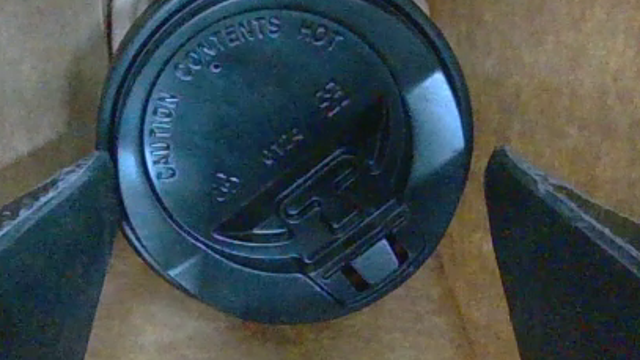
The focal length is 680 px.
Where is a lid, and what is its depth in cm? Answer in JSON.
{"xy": [285, 128], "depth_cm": 13.9}
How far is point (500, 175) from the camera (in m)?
0.14
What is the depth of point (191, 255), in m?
0.14
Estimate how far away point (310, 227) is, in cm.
14.2
